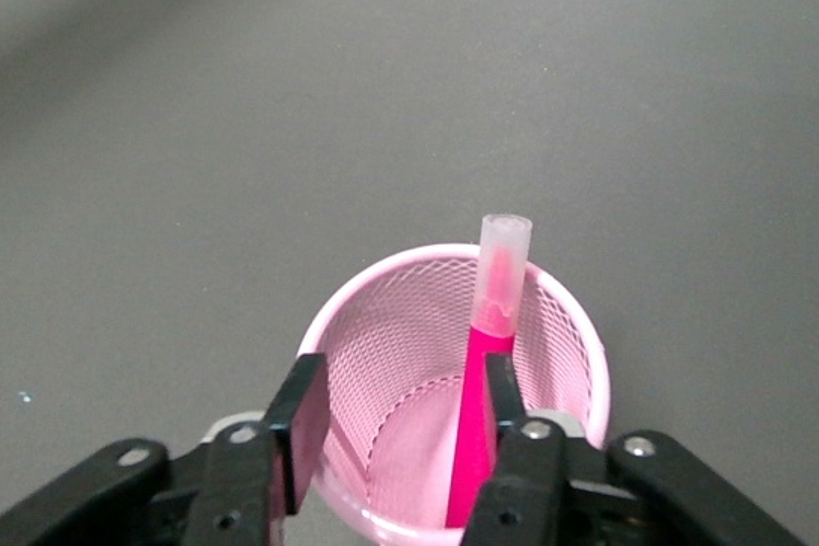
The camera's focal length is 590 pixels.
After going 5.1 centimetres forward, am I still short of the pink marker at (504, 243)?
no
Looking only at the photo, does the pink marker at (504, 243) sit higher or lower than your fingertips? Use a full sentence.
In the photo, the pink marker at (504, 243) appears higher than the fingertips.
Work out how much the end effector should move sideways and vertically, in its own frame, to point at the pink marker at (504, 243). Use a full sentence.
Move the gripper 30 millimetres to the right and 43 millimetres up.
